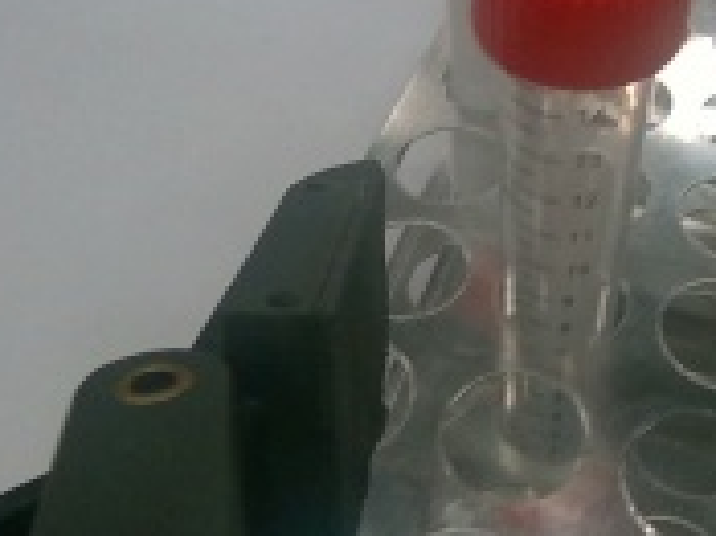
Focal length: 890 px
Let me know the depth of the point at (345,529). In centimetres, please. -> 8.2
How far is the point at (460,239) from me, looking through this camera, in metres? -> 0.137
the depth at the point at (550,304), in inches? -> 4.1
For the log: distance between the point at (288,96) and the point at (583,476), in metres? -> 0.196
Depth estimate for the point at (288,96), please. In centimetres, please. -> 28.0
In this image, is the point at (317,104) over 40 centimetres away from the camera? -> no
